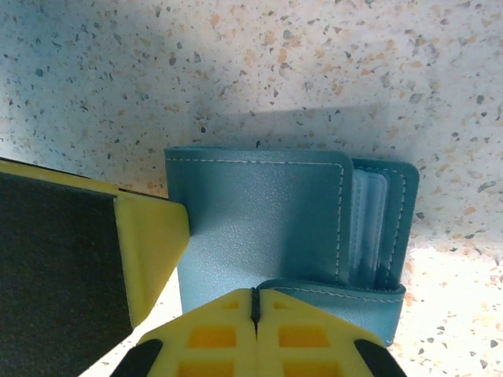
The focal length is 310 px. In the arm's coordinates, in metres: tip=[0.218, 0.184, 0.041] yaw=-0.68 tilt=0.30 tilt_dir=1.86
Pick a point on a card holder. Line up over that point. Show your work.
Card holder: at (311, 224)
Going straight down, the gripper lands at: (270, 273)
Gap right in the picture ≈ 0.013 m
Gap up in the picture ≈ 0.020 m
Picture right, in the arm's axes = (cos(yaw), sin(yaw)) = (cos(-0.68), sin(-0.68)) = (0.778, -0.629)
Picture up, in the arm's axes = (-sin(yaw), cos(yaw)) = (0.629, 0.778)
Move = gap right × picture right + gap up × picture up = 0.013 × (0.778, -0.629) + 0.020 × (0.629, 0.778) = (0.023, 0.007) m
Goal = tip + move = (0.218, 0.184) + (0.023, 0.007) = (0.241, 0.191) m
Length of the move = √(0.023² + 0.007²) = 0.024 m
Already lined up (within 0.02 m)? 0.024 ≥ 0.02, so no
